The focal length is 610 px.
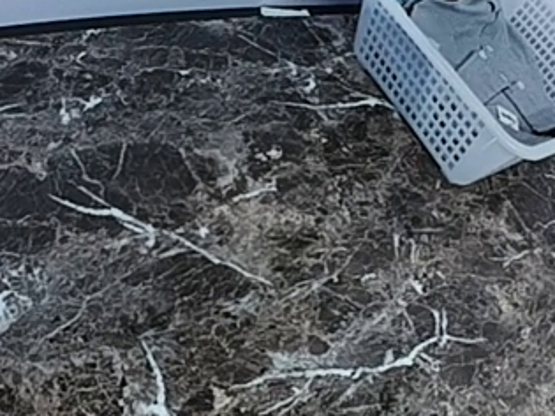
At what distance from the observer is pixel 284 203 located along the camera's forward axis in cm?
48.7

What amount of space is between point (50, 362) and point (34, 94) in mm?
221

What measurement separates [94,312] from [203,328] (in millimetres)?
74

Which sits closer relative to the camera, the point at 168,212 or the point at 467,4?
the point at 168,212

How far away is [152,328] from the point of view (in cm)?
38.4

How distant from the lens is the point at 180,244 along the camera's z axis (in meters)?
0.429

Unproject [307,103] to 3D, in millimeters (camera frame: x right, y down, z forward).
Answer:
(29, -99, 566)

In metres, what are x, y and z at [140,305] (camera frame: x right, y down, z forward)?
(-0.090, 0.065, 0.390)

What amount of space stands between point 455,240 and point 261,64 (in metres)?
0.248

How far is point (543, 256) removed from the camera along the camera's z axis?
57.9cm

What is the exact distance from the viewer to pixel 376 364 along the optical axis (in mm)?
435

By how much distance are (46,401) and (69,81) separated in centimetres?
26.3

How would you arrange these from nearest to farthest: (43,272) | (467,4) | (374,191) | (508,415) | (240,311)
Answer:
(43,272), (240,311), (508,415), (374,191), (467,4)

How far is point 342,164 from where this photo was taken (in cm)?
53.8

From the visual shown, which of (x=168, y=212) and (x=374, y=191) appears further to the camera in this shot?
(x=374, y=191)

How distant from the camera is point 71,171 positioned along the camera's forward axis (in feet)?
1.394

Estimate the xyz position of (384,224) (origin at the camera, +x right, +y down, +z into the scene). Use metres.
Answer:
(0.092, 0.015, 0.516)

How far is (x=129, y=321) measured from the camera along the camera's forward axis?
381mm

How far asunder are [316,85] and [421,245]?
189mm

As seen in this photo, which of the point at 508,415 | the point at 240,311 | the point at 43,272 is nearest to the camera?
the point at 43,272

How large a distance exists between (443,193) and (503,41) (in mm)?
281

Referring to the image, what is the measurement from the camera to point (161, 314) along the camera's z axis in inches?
15.44

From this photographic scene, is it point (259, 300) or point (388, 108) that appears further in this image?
point (388, 108)
